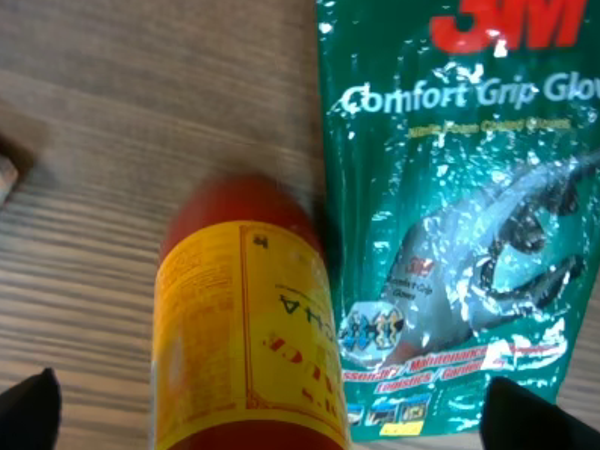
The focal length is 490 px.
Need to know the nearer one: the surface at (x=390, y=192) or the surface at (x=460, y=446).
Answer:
The surface at (x=390, y=192)
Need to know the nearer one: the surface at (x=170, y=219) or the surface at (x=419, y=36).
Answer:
The surface at (x=419, y=36)
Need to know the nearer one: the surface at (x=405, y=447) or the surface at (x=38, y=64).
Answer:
The surface at (x=38, y=64)
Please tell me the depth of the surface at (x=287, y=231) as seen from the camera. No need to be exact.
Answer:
17 cm
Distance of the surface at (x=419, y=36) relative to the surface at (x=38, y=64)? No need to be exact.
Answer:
13 cm
